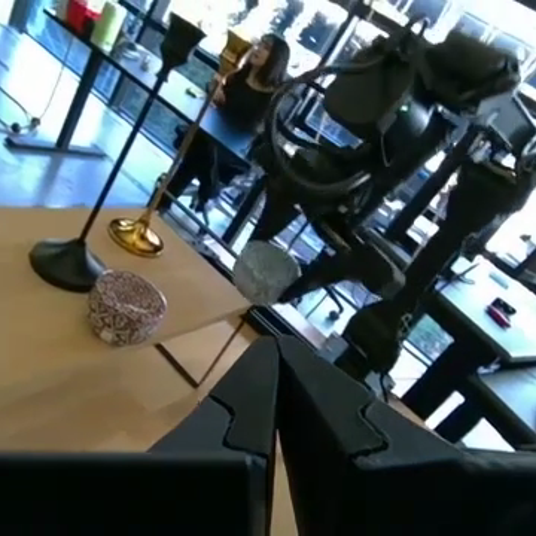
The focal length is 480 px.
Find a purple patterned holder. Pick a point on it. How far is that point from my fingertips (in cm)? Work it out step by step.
Where the fingertips would meet: pixel (272, 357), depth: about 11.0 cm
Purple patterned holder: pixel (125, 298), depth: about 38.8 cm
Forward = object depth - fingertip depth = 38.8 - 11.0 = 27.8 cm
Right of the fingertips: about -9.2 cm
Down from the fingertips: about 0.2 cm
Distance = sqrt(forward^2 + right^2 + down^2) = sqrt(27.8^2 + (-9.2)^2 + 0.2^2) = 29.3 cm
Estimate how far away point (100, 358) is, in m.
0.377
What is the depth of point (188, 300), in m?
0.513
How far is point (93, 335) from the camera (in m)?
0.388
